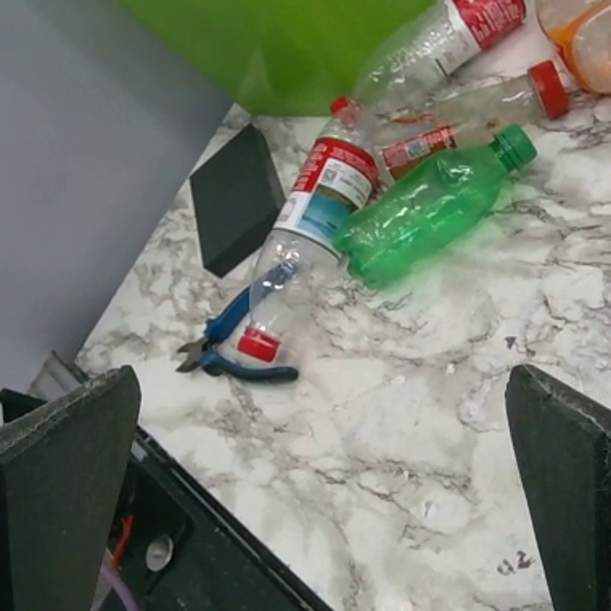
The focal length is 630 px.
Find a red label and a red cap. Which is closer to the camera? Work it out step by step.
Red label: pixel (487, 0), depth ≈ 51.9 cm
Red cap: pixel (544, 76), depth ≈ 45.3 cm
Depths: 45.3 < 51.9
Answer: red cap
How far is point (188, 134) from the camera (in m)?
0.824
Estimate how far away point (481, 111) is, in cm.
47.1
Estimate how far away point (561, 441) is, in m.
0.110
